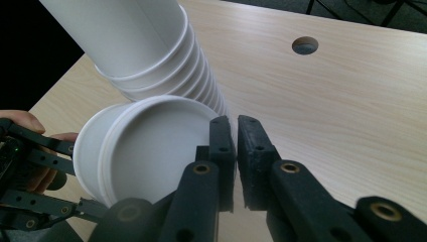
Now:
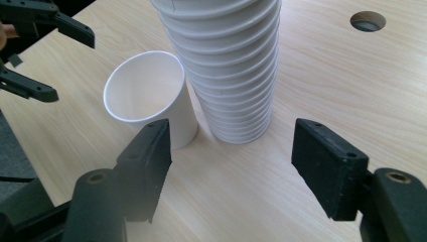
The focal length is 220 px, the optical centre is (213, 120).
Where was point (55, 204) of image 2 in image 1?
[81, 236]
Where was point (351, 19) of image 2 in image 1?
[293, 45]
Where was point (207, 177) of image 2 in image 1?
hidden
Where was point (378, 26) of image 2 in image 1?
[313, 48]
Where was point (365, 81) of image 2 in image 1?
[306, 97]
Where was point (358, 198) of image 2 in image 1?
on the gripper
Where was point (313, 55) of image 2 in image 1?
[266, 81]
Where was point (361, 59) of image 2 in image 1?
[302, 79]
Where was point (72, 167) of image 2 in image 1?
hidden
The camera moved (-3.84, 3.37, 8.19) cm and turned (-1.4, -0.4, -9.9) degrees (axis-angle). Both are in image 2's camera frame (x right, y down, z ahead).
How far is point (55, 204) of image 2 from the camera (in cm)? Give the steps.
Same point in image 1: (81, 236)
Lens distortion: small
Corrected for the turn = (81, 236) rotated by (1.4, 0.4, 9.9) degrees = (67, 205)
Disparity in x = 67 - 55 = 12 px
Pixels from centre = 67 - 213 = -146 px
Depth = (focal length * move right - pixels from centre * move ahead) / disparity = (220 * (-3.84) - (-146) * 8.19) / 12 = (-844.8 - (-1195.74)) / 12 = 350.94 / 12 = 29.2 cm
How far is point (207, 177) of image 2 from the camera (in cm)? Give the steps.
Same point in image 1: hidden, so can't triangulate
Estimated depth ≈ 27.5 cm
